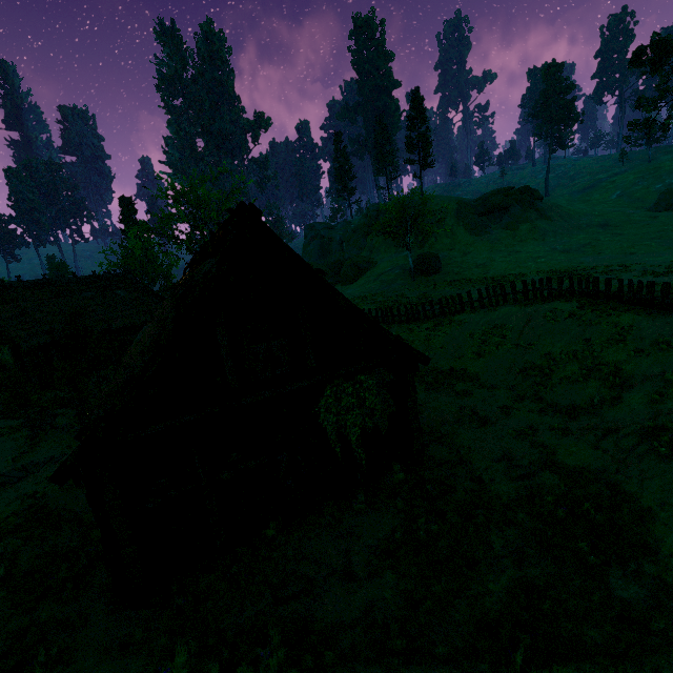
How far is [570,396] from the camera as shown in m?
12.7

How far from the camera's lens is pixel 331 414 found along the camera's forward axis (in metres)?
9.11

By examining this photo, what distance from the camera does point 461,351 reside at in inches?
735

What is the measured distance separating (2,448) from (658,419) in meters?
25.9

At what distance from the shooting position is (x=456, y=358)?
18.6 meters

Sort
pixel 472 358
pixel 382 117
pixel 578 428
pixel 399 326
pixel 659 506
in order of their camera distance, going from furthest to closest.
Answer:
pixel 382 117, pixel 399 326, pixel 472 358, pixel 578 428, pixel 659 506

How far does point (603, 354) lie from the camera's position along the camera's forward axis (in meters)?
12.9

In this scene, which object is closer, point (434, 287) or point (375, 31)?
point (434, 287)

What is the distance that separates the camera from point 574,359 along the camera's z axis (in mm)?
13742

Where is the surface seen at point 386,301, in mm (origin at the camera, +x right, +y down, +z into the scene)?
(4857, -3425, 32719)

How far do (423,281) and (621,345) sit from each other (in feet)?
89.0

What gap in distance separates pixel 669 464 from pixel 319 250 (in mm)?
60838

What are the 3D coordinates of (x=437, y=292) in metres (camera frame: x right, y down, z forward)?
(10.22, -4.39, 33.88)

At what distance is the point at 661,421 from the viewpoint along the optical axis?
910cm

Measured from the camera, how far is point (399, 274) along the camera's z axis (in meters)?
43.7

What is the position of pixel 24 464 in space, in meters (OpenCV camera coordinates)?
(-12.83, 5.26, 13.85)

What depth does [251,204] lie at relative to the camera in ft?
24.6

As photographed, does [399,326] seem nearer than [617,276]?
Yes

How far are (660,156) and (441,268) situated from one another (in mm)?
67084

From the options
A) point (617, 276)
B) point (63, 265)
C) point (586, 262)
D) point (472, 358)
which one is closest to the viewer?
point (472, 358)

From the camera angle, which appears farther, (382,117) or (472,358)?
(382,117)

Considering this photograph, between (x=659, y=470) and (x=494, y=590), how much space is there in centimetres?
518

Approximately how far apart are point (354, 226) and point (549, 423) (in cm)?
5686
